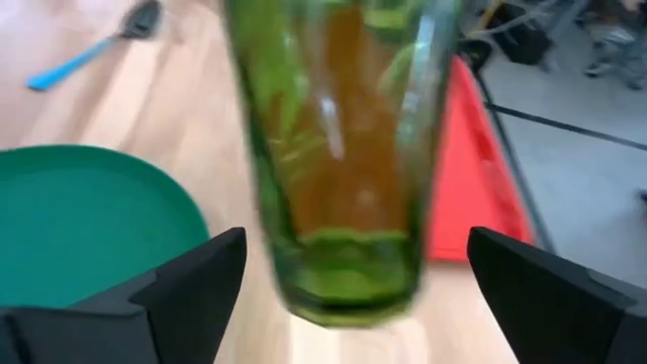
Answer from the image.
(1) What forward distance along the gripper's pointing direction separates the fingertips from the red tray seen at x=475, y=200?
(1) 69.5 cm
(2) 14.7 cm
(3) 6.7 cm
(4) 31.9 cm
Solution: 4
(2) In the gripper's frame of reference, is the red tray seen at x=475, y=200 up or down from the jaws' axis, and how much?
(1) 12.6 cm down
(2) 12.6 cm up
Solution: 1
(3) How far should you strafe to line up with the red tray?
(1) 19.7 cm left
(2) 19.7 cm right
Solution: 2
